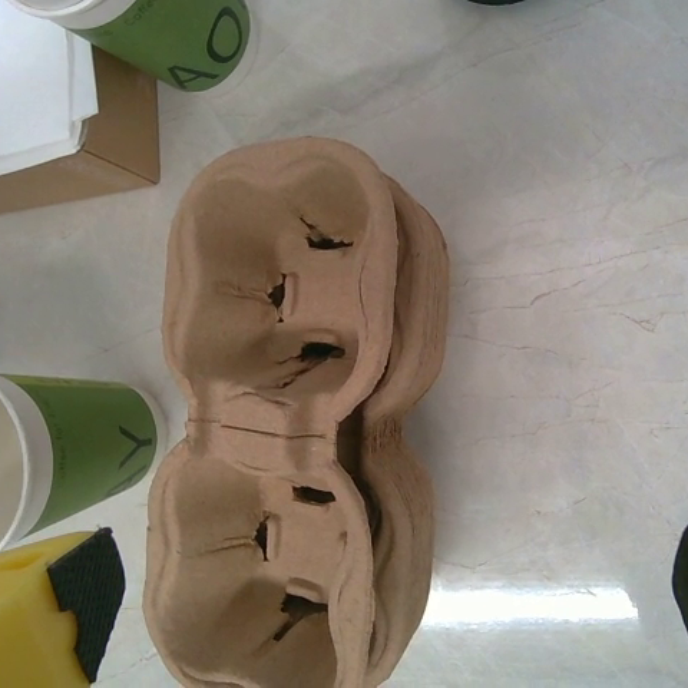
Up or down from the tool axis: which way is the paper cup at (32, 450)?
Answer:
Down.
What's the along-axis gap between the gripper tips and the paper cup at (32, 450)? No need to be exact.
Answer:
12 centimetres.
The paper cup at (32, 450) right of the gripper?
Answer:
No.
